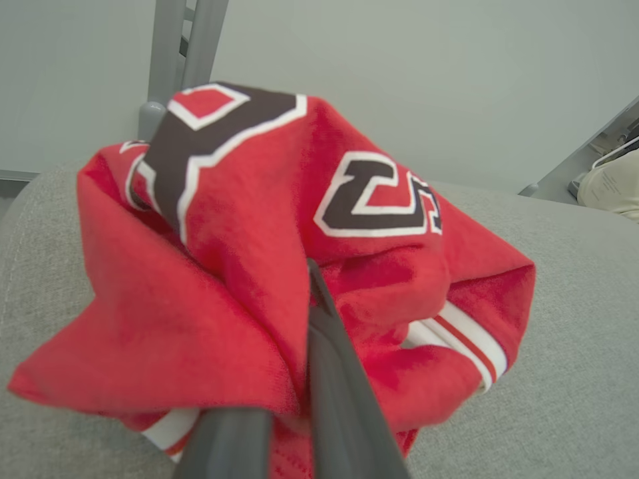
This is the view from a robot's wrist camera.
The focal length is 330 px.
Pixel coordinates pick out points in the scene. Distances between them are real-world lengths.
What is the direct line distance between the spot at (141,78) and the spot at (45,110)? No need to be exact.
Somewhere around 14 cm.
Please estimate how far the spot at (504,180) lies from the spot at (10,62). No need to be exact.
It comes to 94 cm.
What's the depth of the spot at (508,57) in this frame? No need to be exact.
The spot at (508,57) sits about 59 cm away.
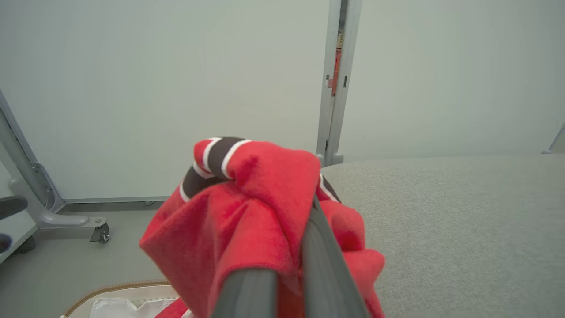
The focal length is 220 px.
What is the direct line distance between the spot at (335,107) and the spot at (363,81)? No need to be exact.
Somewhere around 11 cm.
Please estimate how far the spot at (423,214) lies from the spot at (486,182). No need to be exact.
It comes to 19 cm.
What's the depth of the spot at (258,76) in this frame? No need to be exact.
The spot at (258,76) sits about 65 cm away.
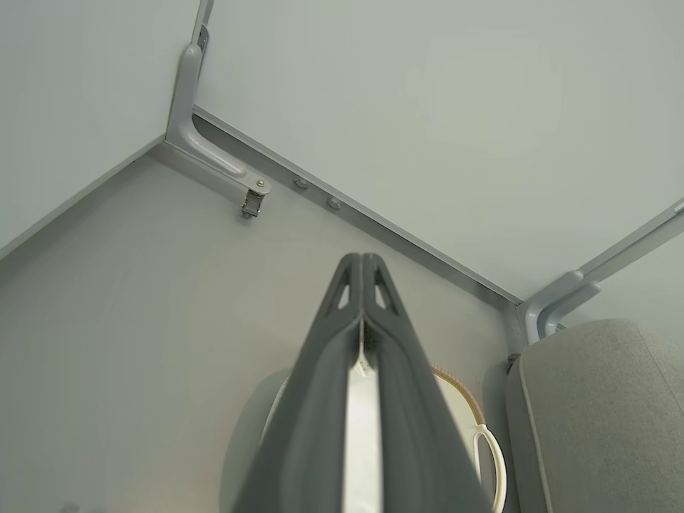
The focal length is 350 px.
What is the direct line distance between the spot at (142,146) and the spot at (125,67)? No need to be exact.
Somewhere around 18 cm.
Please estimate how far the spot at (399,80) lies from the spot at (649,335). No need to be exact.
It comes to 64 cm.
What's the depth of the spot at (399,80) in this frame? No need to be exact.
The spot at (399,80) sits about 66 cm away.
